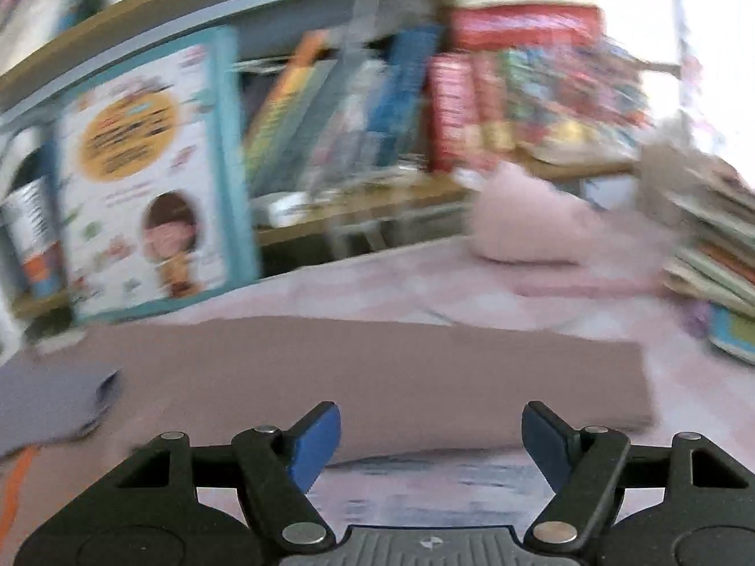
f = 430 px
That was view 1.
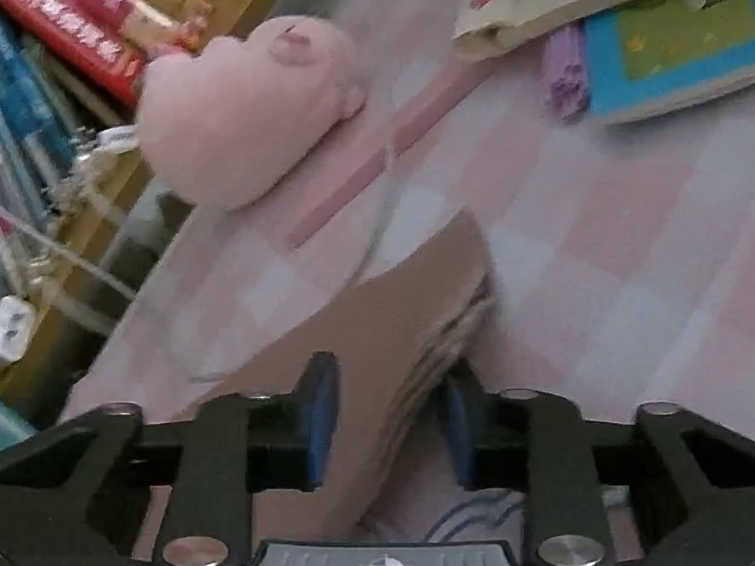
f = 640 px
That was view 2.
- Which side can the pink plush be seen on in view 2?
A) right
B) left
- B
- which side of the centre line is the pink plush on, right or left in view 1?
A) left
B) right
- B
